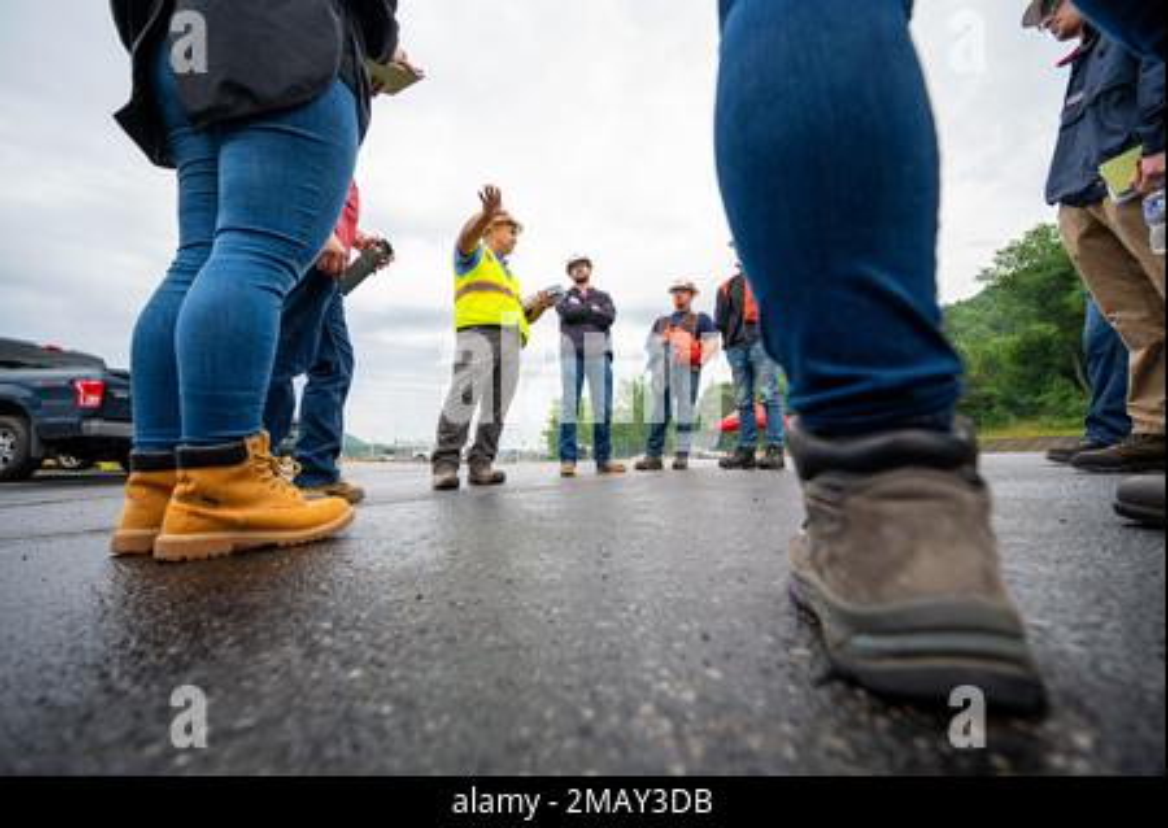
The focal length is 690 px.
**Question:** What distance is the gray trousers located at (x=478, y=395) from the camera at, in metres? Roughly is fine. Reply in plain English.
**Answer:** Estimated at 3.4 meters.

